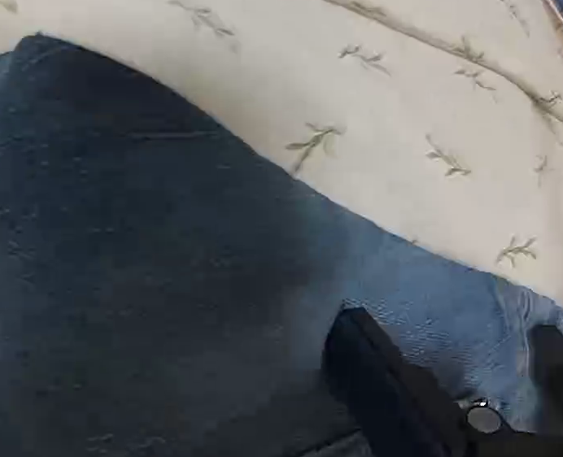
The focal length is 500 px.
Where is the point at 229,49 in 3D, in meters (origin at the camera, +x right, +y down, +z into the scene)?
(-0.014, -0.053, 0.141)

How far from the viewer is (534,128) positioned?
8.86 inches

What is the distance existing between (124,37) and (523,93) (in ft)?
0.652

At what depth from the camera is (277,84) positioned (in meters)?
0.147

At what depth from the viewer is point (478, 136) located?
7.67 inches

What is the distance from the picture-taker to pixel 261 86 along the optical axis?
0.143 m

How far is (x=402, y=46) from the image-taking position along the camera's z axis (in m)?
0.183

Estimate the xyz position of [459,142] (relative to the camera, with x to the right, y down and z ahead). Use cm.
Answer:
(7.2, -3.1, 18.6)

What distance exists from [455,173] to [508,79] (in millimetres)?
85

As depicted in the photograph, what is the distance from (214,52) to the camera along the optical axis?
138 mm

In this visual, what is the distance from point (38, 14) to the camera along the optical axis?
11.6 cm

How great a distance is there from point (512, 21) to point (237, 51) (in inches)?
7.11

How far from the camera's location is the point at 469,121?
7.62 inches

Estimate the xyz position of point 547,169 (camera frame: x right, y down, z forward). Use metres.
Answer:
(0.137, -0.024, 0.224)

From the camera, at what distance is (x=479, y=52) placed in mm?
213
